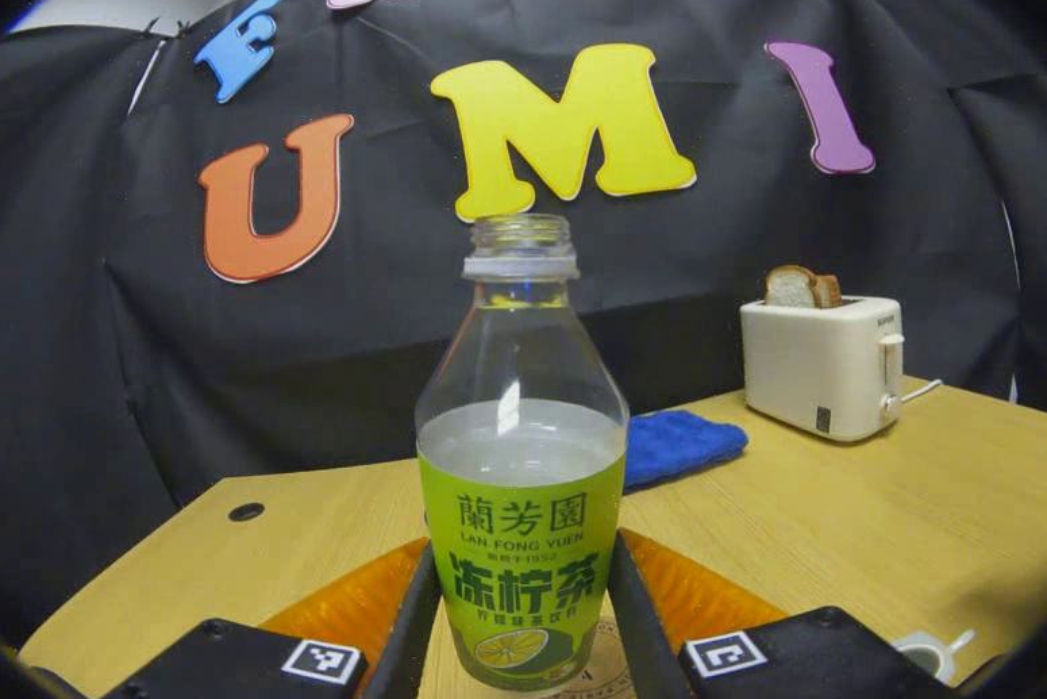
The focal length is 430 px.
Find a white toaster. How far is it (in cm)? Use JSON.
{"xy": [820, 350], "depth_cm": 36.5}
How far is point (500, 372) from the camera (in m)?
0.107
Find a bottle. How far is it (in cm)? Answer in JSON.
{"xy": [520, 408], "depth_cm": 10.3}
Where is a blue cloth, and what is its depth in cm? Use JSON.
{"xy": [676, 442], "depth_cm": 41.9}
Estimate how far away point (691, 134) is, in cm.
52.2
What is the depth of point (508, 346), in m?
0.108
